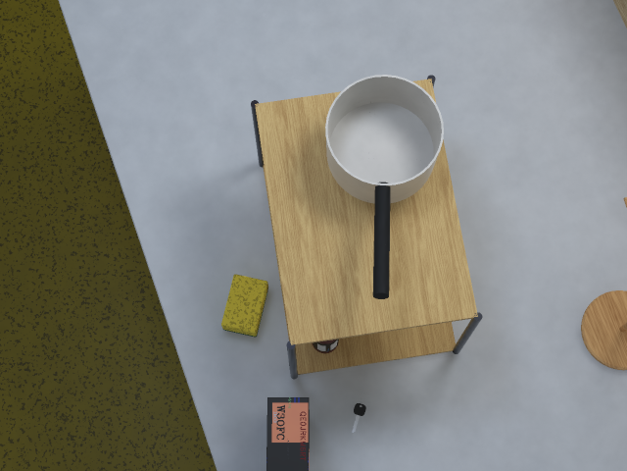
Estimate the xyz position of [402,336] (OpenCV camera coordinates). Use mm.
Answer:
(149, 169, 1949)

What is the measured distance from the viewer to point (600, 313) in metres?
1.95

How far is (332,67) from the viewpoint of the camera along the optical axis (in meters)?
2.09

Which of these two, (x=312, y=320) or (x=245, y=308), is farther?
(x=245, y=308)

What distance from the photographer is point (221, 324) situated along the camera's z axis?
1.93 metres

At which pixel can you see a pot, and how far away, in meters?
(383, 148), 1.756 meters

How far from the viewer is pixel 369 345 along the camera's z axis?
1.95 meters

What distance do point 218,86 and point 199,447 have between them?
93.7 centimetres

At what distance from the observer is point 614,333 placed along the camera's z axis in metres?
1.95

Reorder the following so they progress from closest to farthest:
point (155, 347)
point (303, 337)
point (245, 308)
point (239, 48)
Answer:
point (303, 337)
point (245, 308)
point (239, 48)
point (155, 347)

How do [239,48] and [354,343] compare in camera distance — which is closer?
[354,343]

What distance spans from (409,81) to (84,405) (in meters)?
1.33

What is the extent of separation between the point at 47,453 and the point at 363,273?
1233mm

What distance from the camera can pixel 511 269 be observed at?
1.99m

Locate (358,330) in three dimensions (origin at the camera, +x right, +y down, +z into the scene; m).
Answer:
(0.065, 0.137, 1.683)

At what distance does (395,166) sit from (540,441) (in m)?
0.53

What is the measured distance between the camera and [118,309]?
273.0cm

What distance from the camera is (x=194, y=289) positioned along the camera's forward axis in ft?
6.50
